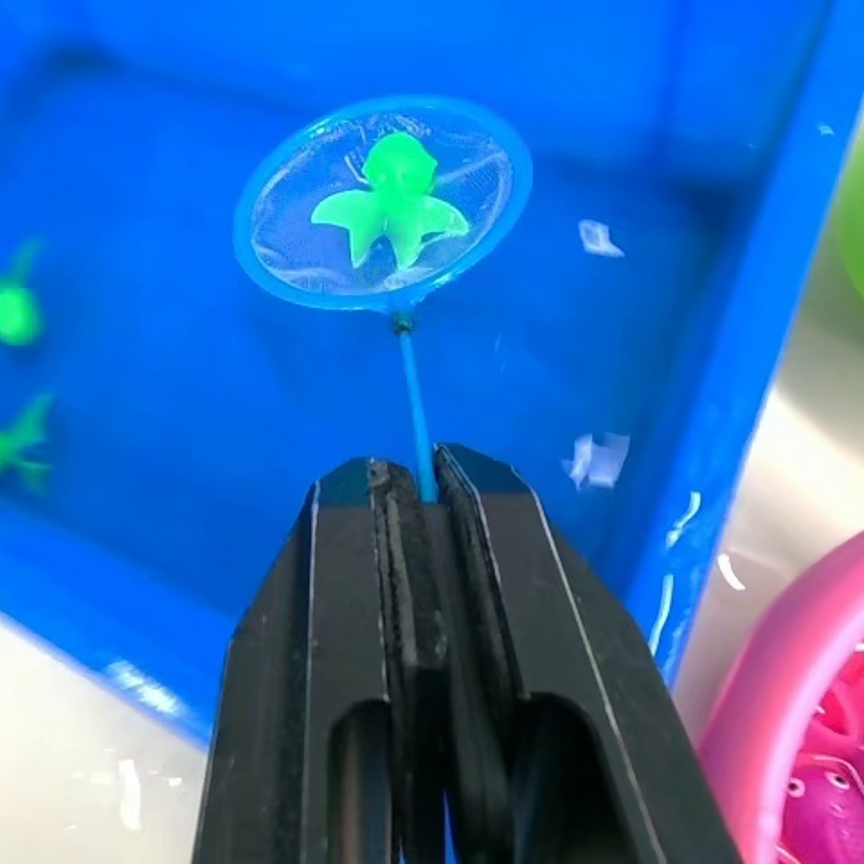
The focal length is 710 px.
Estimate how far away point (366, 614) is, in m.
0.061
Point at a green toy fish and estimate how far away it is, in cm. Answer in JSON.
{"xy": [400, 211], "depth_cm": 17.5}
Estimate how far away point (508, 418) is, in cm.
19.7
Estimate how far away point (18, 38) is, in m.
0.270
